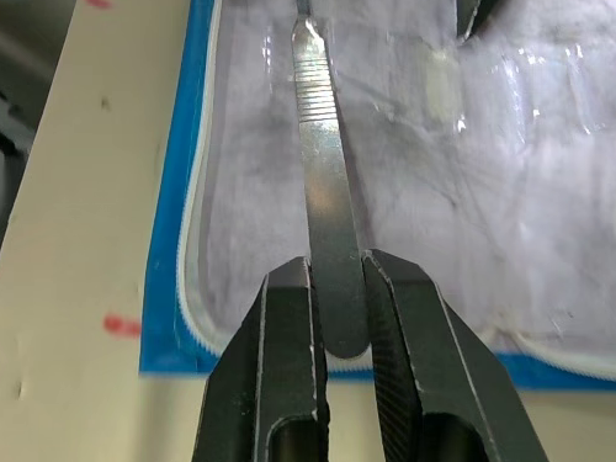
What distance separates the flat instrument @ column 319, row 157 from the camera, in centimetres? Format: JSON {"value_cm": 12}
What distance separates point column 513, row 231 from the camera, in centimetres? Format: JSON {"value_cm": 14}
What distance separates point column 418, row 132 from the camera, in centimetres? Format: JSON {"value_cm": 15}
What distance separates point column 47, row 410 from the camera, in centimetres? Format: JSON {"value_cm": 11}
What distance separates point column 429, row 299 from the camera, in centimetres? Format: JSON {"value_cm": 8}
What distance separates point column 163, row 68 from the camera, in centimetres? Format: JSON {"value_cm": 14}
